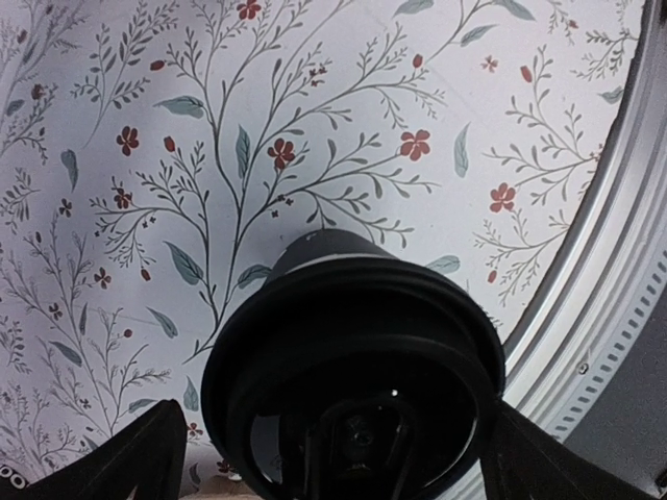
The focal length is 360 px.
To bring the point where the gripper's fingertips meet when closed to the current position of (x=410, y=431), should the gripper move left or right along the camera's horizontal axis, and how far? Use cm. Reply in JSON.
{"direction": "right", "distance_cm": 2.0}

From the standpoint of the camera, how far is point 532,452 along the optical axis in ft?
0.206

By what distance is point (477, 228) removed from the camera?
200 mm

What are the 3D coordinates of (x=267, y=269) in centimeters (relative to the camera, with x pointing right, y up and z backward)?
(-3.7, -1.4, -20.5)

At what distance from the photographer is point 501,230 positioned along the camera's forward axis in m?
0.200

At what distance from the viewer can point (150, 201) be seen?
0.194 metres

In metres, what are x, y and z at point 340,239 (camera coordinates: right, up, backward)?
(0.005, 0.003, -0.185)

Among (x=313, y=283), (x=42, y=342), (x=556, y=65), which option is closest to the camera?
(x=313, y=283)

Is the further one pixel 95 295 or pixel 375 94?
pixel 95 295

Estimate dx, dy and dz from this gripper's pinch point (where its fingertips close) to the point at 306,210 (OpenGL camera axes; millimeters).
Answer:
(-14, 71, -103)

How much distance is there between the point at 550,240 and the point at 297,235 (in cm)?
16.2

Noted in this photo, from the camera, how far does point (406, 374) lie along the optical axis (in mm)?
79

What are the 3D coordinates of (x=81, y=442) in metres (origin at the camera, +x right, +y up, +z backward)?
(-0.238, -0.189, -0.246)

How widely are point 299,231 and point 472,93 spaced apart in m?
0.128

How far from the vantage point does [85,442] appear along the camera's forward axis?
24.5cm

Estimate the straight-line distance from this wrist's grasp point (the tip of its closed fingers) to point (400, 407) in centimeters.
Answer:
2.6

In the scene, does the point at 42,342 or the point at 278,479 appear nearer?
the point at 278,479

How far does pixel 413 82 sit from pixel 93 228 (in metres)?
0.217

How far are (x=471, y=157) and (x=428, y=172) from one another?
0.091 feet

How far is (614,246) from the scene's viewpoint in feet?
0.669

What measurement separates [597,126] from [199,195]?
260 mm

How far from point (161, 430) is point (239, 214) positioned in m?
0.136

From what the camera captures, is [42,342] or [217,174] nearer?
[217,174]

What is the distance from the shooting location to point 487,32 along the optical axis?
0.171 meters

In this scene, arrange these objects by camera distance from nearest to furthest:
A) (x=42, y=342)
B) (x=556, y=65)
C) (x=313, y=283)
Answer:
1. (x=313, y=283)
2. (x=556, y=65)
3. (x=42, y=342)

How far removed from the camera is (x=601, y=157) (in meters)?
0.189

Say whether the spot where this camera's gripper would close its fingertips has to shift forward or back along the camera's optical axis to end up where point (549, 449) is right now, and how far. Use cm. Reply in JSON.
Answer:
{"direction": "back", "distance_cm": 3.3}
